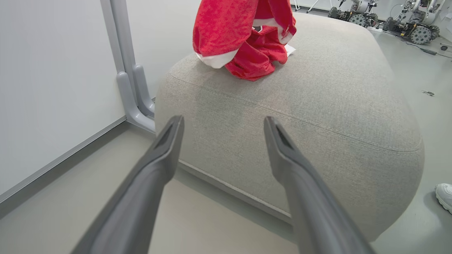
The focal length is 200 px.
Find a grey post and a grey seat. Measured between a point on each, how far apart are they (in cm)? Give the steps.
Grey post: at (127, 72), depth: about 67.4 cm
Grey seat: at (324, 93), depth: about 37.8 cm
Gap across the image: about 51.6 cm
Depth gap = 67.4 - 37.8 = 29.6 cm
Straight-line distance = sqrt(gap across the image^2 + depth gap^2) = sqrt(51.6^2 + 29.6^2) = 59.5 cm
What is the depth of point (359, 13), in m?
2.989
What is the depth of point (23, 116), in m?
0.442
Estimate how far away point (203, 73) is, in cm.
43.9
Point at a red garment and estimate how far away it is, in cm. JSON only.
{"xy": [242, 11], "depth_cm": 26.5}
